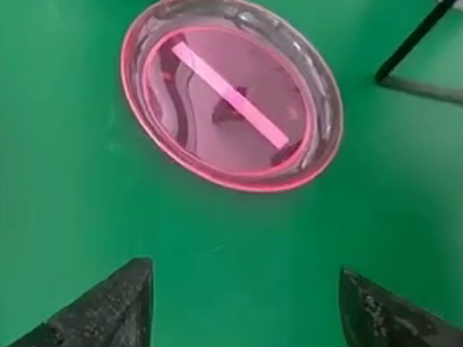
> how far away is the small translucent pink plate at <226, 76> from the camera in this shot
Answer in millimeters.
353
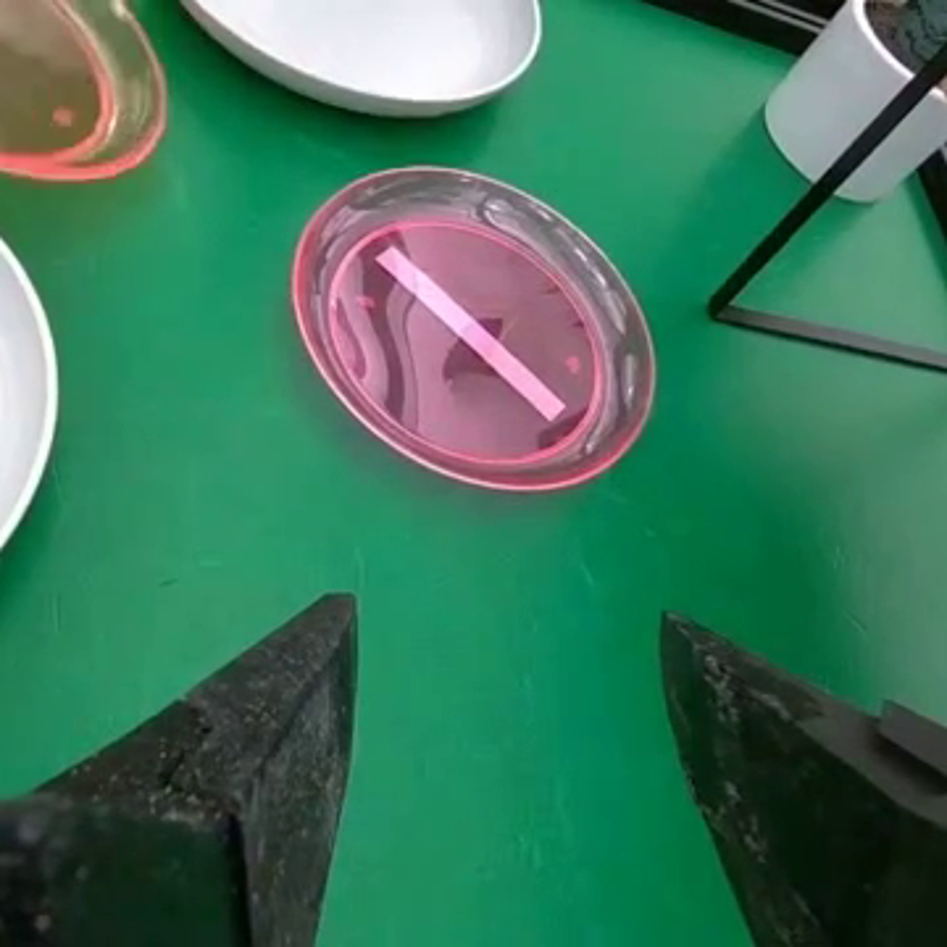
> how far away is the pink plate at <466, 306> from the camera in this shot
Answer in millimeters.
353
